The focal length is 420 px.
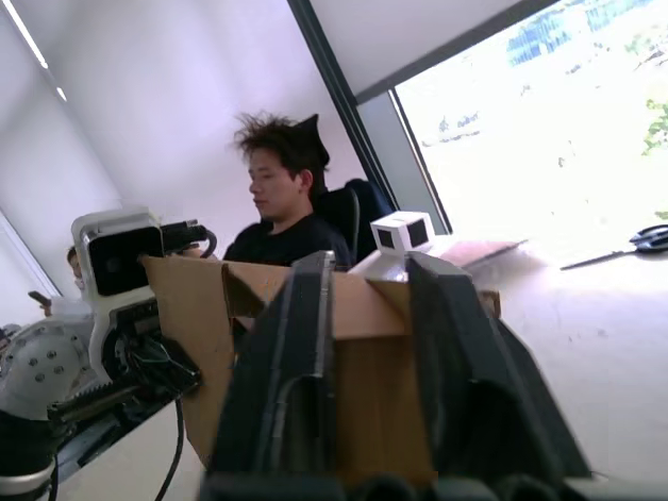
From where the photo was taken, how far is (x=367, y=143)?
49.13 inches

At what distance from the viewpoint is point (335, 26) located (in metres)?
1.05

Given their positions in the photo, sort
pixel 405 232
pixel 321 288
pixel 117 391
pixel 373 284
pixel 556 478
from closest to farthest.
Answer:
pixel 556 478 → pixel 321 288 → pixel 373 284 → pixel 117 391 → pixel 405 232

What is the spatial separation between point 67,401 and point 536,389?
23.4 centimetres

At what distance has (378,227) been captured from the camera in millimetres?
849

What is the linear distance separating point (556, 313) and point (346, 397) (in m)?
0.39

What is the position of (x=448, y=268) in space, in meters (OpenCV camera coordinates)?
(0.024, 0.004, 0.087)

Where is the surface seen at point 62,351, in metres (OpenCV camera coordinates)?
(-0.187, 0.070, 0.281)

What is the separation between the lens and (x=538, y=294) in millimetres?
480

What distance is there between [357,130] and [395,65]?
0.722 feet

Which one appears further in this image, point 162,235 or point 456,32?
point 456,32

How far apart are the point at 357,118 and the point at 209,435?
1.11m

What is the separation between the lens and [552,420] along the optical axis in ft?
0.21

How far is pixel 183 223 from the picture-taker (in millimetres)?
291

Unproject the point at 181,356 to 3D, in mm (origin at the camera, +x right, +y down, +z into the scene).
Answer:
(-80, 56, 216)

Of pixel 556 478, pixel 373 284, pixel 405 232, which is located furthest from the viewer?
pixel 405 232

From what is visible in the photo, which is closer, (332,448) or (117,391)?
(332,448)

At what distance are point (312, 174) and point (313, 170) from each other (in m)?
0.01

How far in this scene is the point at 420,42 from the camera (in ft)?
3.21

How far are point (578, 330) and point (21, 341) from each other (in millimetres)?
470

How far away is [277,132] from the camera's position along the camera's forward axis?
1.03 m

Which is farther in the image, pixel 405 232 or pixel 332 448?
pixel 405 232

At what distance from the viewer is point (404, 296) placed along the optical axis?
0.376 feet
